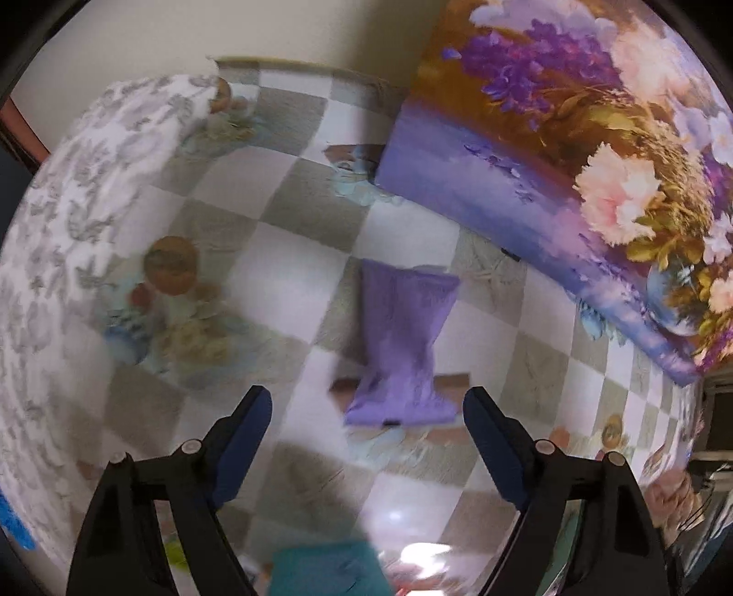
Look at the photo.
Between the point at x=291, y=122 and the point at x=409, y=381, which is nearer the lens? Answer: the point at x=409, y=381
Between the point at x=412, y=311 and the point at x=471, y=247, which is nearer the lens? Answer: the point at x=412, y=311
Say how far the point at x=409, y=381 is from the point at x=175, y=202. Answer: roughly 205mm
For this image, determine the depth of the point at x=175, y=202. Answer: roughly 164mm
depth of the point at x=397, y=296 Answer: roughly 158mm
